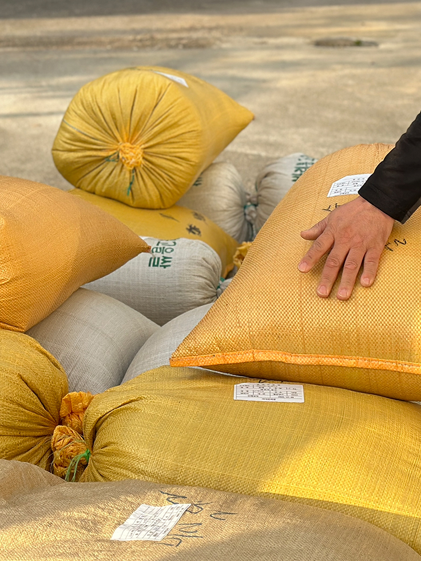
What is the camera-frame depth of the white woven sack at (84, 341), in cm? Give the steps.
Edge pixels: (68, 390), (153, 322)
Real span across the line of sight ≈ 24.4 cm
Span in pixels = √((153 − 68)² + (390 − 322)²) = 109 px
Focal length ≈ 660 px
Distance from the camera = focal length × real span ÷ span in pixels = 660 × 24.4 ÷ 109 = 147.7 cm
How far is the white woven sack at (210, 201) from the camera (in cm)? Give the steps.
Edge pixels: (182, 196), (251, 239)
Real span across the line of sight ≈ 29.7 cm
Span in pixels = √((251 − 182)² + (239 − 196)²) = 81 px
Distance from the camera = focal length × real span ÷ span in pixels = 660 × 29.7 ÷ 81 = 242.0 cm
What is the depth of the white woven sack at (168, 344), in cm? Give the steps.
Edge pixels: (122, 382), (212, 304)
Real span across the line of sight ≈ 25.9 cm
Span in pixels = √((212 − 122)² + (382 − 304)²) = 119 px
Distance from the camera = focal length × real span ÷ span in pixels = 660 × 25.9 ÷ 119 = 143.6 cm
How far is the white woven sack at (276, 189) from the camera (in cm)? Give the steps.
Edge pixels: (316, 159), (254, 235)
Real span across the line of sight ≈ 35.6 cm
Span in pixels = √((316 − 254)² + (235 − 159)²) = 98 px
Distance from the camera = focal length × real span ÷ span in pixels = 660 × 35.6 ÷ 98 = 239.8 cm
